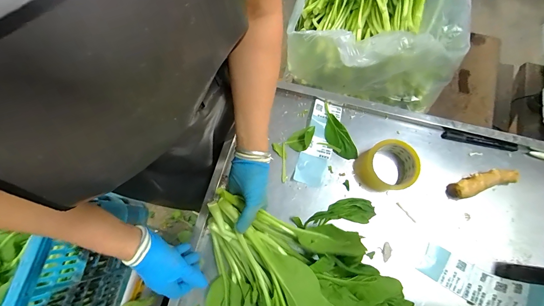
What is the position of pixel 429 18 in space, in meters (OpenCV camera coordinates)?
(0.359, -0.306, 0.609)

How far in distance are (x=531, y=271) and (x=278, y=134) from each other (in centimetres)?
48.9

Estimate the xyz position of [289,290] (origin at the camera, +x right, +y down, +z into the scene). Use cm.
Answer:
(2.6, 20.9, 40.7)

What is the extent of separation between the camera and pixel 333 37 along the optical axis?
0.53m

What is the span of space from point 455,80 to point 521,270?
581 mm

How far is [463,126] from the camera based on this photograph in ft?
1.75

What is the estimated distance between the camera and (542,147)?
52.8 cm

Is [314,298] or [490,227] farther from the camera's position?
[490,227]

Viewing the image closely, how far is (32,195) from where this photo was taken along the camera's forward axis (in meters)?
0.21

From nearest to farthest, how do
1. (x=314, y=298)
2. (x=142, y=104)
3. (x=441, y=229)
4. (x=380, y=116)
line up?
(x=142, y=104) < (x=314, y=298) < (x=441, y=229) < (x=380, y=116)

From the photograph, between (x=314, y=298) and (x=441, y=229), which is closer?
(x=314, y=298)

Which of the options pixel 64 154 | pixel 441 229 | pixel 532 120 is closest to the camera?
pixel 64 154

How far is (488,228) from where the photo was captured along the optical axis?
50.8 centimetres

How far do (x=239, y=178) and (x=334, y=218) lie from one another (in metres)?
0.20

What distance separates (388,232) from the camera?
0.51 meters

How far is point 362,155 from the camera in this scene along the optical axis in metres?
0.54

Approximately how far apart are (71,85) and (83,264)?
0.44 metres

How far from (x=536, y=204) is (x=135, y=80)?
70.0 centimetres

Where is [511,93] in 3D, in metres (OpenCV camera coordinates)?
(0.829, -0.206, 0.928)

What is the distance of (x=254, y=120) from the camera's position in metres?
0.41

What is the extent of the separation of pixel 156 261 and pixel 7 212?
0.18 meters

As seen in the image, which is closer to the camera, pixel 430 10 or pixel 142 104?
pixel 142 104

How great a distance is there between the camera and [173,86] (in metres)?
0.23
